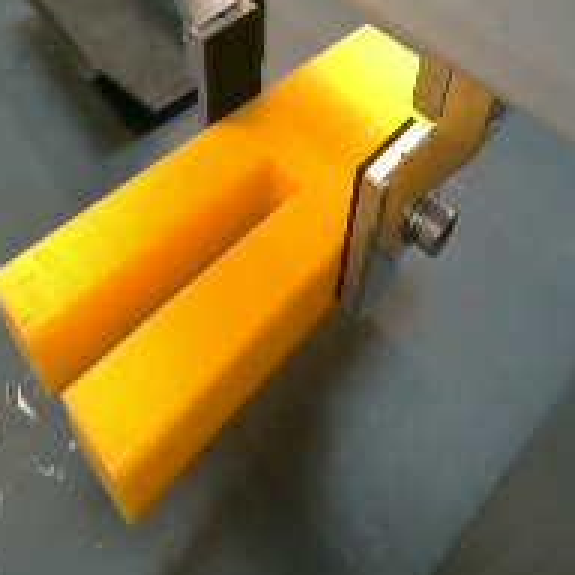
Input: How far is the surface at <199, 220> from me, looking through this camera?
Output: 120 mm
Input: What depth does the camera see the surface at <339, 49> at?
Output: 167 mm
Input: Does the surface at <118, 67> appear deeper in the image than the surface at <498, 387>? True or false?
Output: True
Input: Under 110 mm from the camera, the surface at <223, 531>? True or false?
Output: False
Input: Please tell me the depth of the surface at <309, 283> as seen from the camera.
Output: 113 mm
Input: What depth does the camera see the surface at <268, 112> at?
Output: 142 mm
